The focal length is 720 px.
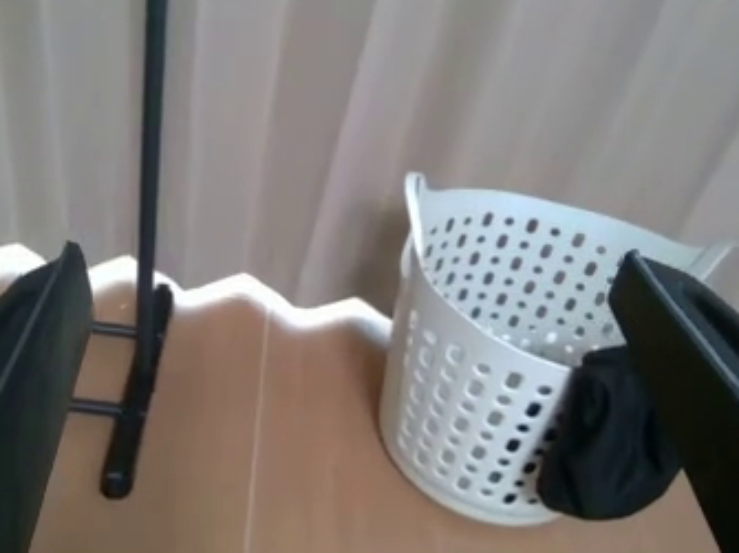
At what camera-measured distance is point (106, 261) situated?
46.15 inches

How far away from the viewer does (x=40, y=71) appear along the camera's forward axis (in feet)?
3.042

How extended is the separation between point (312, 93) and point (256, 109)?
94 mm

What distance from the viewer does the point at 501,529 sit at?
38.26 inches

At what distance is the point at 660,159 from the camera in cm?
107.9

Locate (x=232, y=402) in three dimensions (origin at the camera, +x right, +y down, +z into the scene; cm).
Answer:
(-20.2, 18.5, 103.7)

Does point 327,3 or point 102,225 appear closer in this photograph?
point 327,3

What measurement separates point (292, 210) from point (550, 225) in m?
0.386

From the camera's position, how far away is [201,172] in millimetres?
1048

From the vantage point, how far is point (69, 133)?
99.7cm

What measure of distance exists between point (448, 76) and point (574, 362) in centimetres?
47.1

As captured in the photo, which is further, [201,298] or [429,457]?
[201,298]

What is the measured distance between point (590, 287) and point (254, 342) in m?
0.522

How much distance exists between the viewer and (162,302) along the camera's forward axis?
113.3 cm

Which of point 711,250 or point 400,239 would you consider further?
point 400,239

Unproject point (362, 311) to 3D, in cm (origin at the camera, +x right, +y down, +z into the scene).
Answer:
(-1.3, 6.2, 124.9)

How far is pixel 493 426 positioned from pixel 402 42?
505 millimetres

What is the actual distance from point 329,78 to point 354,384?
1.522 feet

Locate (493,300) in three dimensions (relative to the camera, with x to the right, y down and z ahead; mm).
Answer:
(191, 39, 1141)

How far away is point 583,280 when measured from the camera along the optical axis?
1094 mm

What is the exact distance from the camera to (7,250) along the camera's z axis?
44.93 inches
